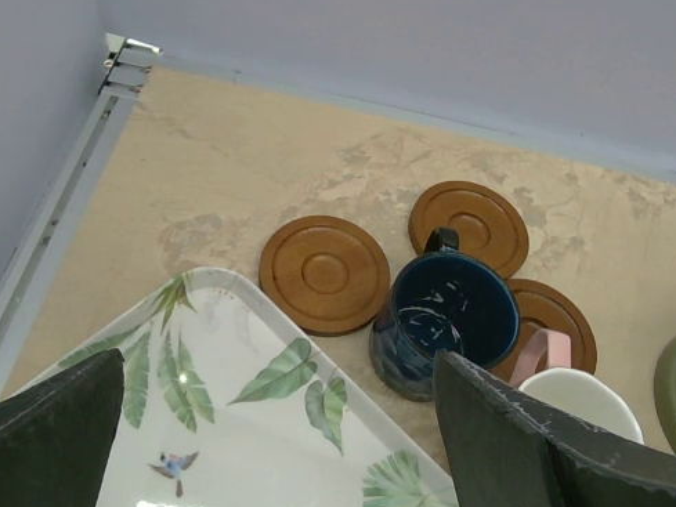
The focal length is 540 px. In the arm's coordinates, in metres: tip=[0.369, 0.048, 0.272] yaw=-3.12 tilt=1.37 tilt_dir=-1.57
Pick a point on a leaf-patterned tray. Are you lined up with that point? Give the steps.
Leaf-patterned tray: at (261, 480)
Where the gripper would land if it went straight down: (247, 495)
Offset right in the image: about 0.009 m
Offset up in the image: about 0.010 m
Image right, in the arm's axes = (cos(yaw), sin(yaw)) = (cos(-3.12), sin(-3.12)) = (-1.000, -0.022)
Image up, in the arm's axes = (-sin(yaw), cos(yaw)) = (0.022, -1.000)
Move = offset right * image right + offset up * image up = 0.009 * (-1.000, -0.022) + 0.010 * (0.022, -1.000) = (-0.009, -0.010) m
New position = tip + move = (0.369, 0.048) + (-0.009, -0.010) = (0.360, 0.038) m
Length of the move = sqrt((-0.009)^2 + (-0.010)^2) = 0.013 m
Lined up (within 0.02 m)? 0.013 < 0.02, so yes
